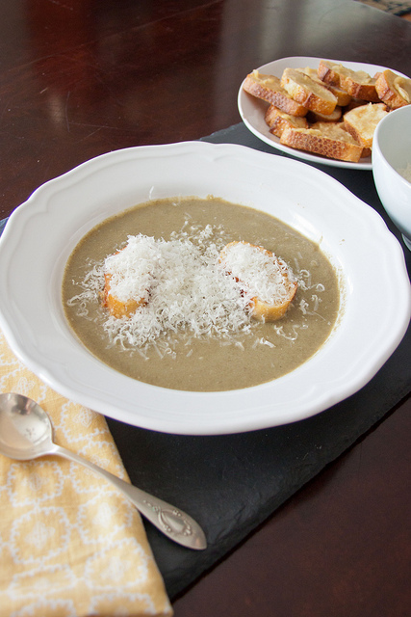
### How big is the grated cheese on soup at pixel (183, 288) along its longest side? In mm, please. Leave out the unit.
123

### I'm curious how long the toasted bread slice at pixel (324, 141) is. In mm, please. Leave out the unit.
58

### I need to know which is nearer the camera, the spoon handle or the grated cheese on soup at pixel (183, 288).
spoon handle

